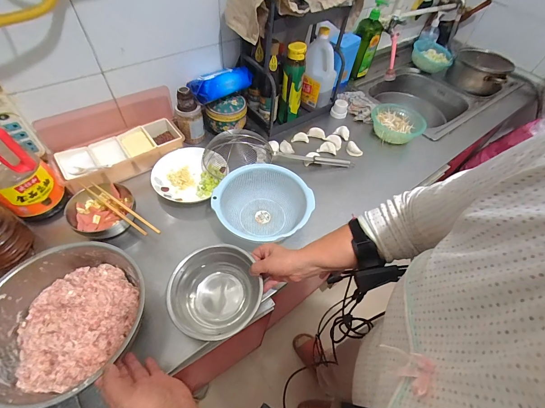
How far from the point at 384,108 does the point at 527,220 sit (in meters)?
0.847

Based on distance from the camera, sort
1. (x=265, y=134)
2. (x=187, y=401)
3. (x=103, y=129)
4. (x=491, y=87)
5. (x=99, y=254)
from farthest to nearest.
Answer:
(x=491, y=87), (x=265, y=134), (x=103, y=129), (x=99, y=254), (x=187, y=401)

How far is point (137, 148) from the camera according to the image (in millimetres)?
739

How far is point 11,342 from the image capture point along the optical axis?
1.497 ft

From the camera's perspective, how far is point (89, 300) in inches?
18.49

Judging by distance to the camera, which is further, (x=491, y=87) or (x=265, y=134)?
(x=491, y=87)

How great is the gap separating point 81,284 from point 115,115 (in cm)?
46.4

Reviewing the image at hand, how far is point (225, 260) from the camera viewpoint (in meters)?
0.568

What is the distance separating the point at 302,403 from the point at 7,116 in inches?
51.17

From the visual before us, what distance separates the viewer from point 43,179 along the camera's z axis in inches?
23.68

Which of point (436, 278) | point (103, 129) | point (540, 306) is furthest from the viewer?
point (103, 129)

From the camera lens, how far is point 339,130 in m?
0.905

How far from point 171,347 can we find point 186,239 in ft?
0.769

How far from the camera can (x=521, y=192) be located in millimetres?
217

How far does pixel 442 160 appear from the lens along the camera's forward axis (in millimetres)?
904

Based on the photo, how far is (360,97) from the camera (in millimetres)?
1035

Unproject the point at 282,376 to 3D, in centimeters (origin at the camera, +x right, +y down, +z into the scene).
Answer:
(4.2, 74.4, 115.3)

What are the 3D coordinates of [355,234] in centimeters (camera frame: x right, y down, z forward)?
(13.9, 5.1, 44.9)

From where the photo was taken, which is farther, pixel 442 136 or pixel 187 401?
pixel 442 136

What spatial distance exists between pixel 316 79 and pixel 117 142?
0.653m

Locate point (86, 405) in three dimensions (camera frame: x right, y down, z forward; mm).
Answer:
(-311, 339, 447)

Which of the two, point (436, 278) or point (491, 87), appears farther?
point (491, 87)

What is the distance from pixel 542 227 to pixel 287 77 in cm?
75.4
